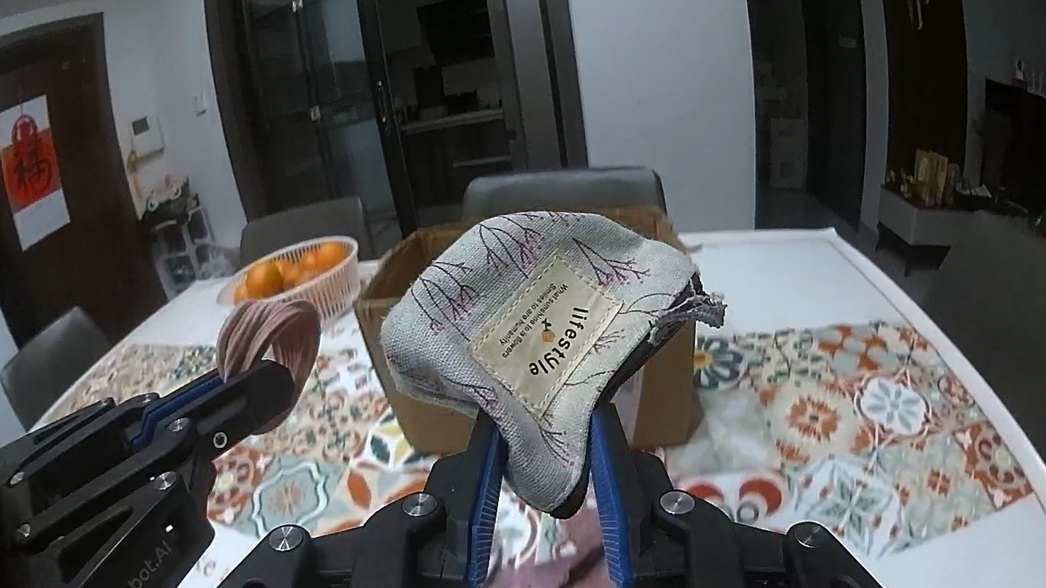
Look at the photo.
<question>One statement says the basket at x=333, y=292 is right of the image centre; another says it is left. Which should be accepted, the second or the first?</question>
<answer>The second.</answer>
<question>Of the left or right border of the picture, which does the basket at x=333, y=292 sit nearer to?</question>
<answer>Left.</answer>
